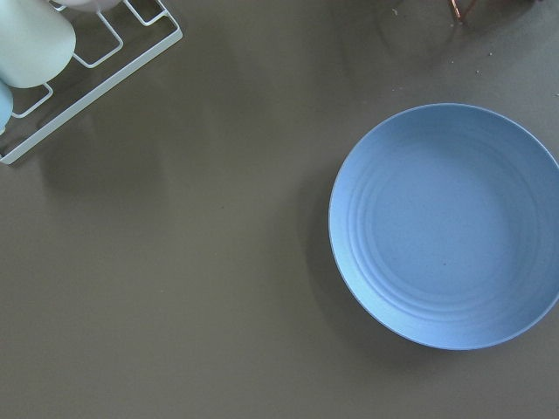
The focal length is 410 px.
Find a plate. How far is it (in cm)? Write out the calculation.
Location: (443, 222)
Edge pixels: (444, 104), (444, 347)
Size in pixels = 347 - 104 = 243 px
Physical size ~ 22.3 cm
Distance = focal length * physical size / size in pixels = 410 * 22.3 / 243 = 37.6 cm
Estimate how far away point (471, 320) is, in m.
0.370
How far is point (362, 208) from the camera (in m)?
0.393
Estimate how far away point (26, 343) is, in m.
0.390
